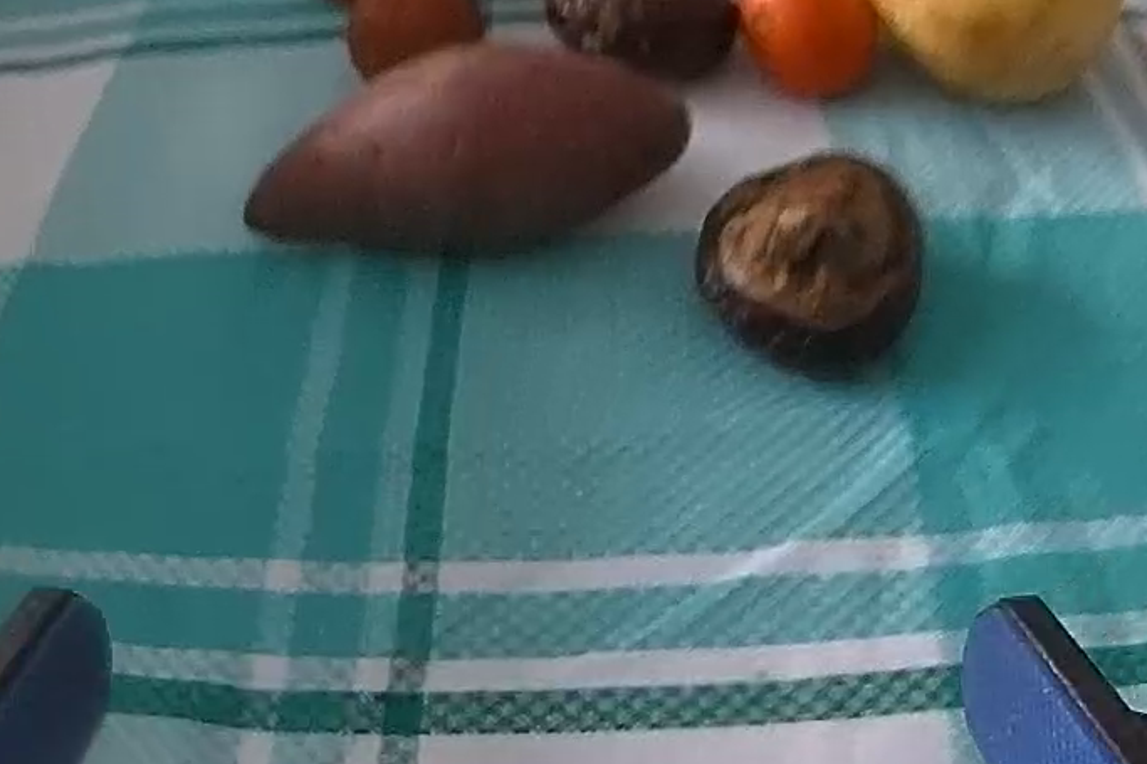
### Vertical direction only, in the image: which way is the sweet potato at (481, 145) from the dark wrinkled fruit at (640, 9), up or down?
down

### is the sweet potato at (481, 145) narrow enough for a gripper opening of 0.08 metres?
yes

